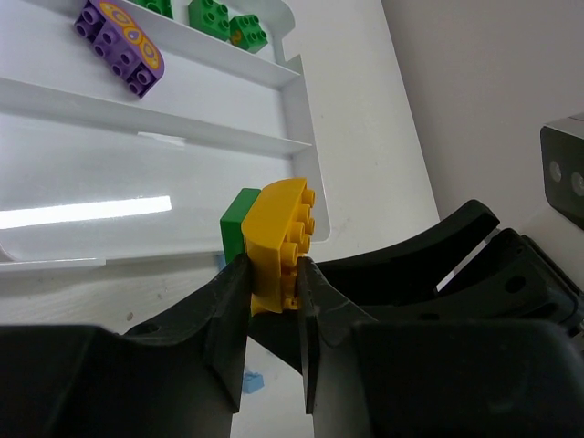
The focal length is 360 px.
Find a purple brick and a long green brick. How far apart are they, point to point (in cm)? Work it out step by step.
Purple brick: pixel (119, 40), depth ~ 24.3 cm
Long green brick: pixel (232, 236), depth ~ 15.2 cm
Offset in the image plane ~ 16.2 cm
Depth offset = 24.3 - 15.2 = 9.1 cm
Total distance = sqrt(offset in the image plane**2 + depth offset**2) = sqrt(16.2**2 + 9.1**2) = 18.6 cm
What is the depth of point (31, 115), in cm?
22.0
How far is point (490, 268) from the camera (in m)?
0.163
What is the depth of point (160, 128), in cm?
27.4
